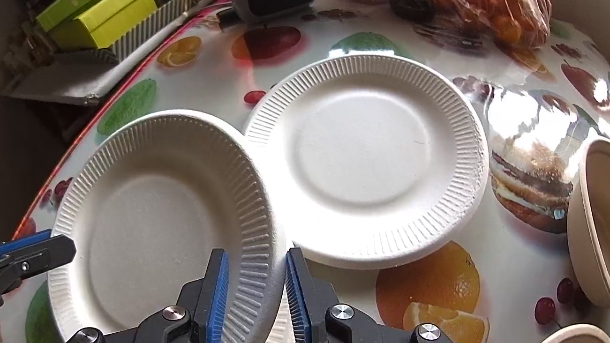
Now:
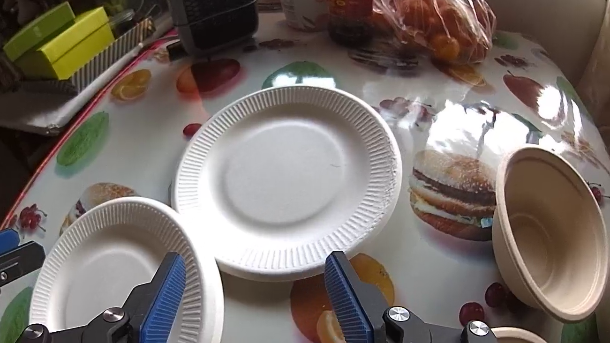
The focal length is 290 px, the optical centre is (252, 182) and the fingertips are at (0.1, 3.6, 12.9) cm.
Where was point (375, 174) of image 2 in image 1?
[461, 154]
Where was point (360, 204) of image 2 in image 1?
[449, 185]
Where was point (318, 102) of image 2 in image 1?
[396, 74]
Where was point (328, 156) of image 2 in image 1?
[410, 132]
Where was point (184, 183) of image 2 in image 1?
[251, 154]
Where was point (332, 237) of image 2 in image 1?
[422, 221]
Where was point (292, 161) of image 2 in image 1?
[372, 135]
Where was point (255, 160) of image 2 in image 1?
[331, 132]
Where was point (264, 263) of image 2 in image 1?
[349, 247]
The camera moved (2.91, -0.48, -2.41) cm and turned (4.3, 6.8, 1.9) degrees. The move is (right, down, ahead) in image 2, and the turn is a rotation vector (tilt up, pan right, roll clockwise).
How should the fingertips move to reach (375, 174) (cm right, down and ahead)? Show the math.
Same point in image 1: (461, 154)
Lens distortion: too large to triangulate
Depth ≈ 19.0 cm
Right of the camera ≈ 8.5 cm
Down from the camera ≈ -0.6 cm
From the fingertips = (right, down, depth) - fingertips = (8.5, -0.6, 19.0) - (0.1, 3.6, 12.9) = (8.4, -4.2, 6.1) cm
Between the fingers? no
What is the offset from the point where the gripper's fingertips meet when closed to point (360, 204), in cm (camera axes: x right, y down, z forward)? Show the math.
Same point in image 1: (449, 185)
Lens distortion: too large to triangulate
Depth ≈ 18.2 cm
Right of the camera ≈ 7.1 cm
Down from the camera ≈ 1.4 cm
From the fingertips = (right, down, depth) - fingertips = (7.1, 1.4, 18.2) - (0.1, 3.6, 12.9) = (7.0, -2.2, 5.3) cm
Between the fingers? no
